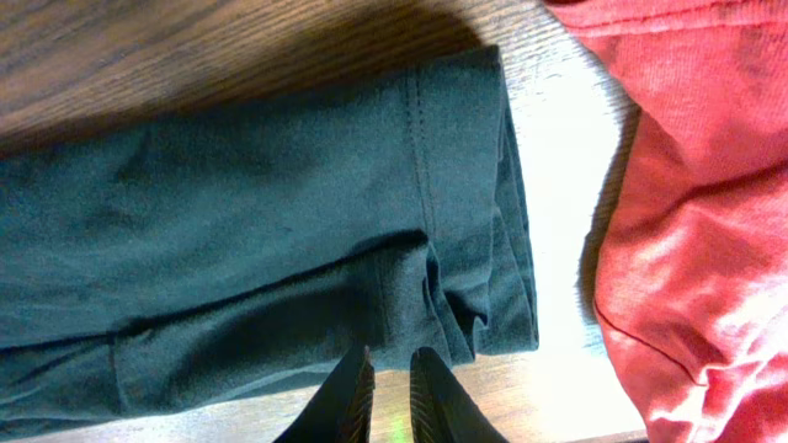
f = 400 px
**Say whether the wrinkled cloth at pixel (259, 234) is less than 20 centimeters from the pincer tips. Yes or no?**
yes

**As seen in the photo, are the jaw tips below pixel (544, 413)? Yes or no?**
no

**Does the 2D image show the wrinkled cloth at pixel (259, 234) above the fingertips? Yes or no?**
yes

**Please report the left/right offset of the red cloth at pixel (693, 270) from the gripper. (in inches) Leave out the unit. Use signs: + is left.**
-4.2

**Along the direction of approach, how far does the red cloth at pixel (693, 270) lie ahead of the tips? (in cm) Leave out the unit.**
4.7

